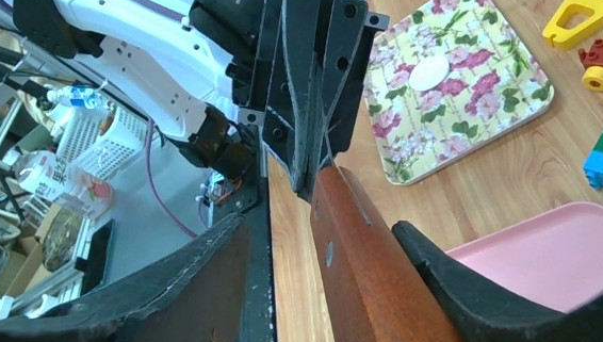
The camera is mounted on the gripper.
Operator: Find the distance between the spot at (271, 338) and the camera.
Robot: 57.2 cm
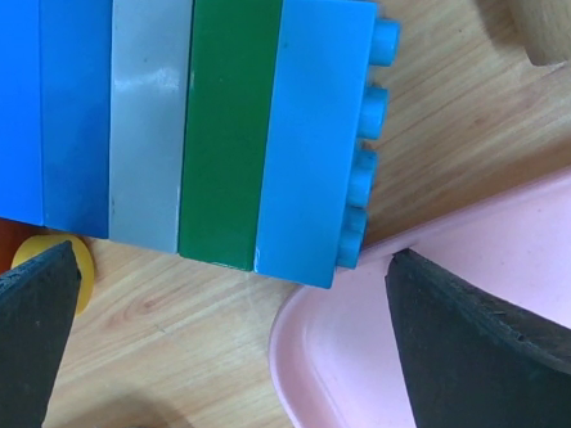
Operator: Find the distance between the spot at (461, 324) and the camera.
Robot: 10.7 cm
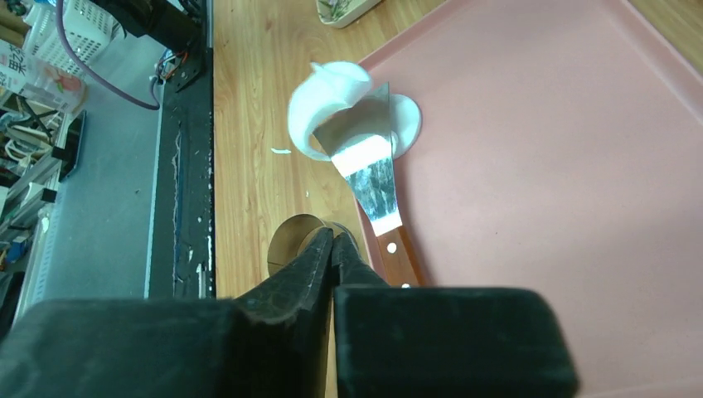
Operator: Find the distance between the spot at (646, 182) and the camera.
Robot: 19.8 cm
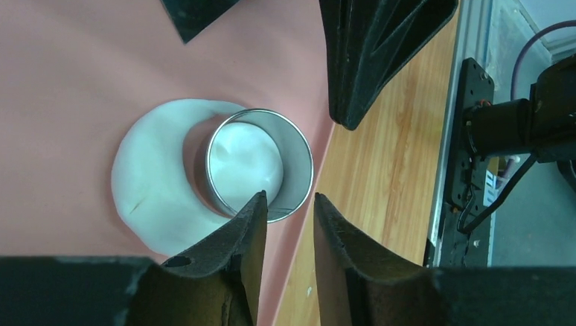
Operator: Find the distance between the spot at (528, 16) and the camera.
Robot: 55.9 cm
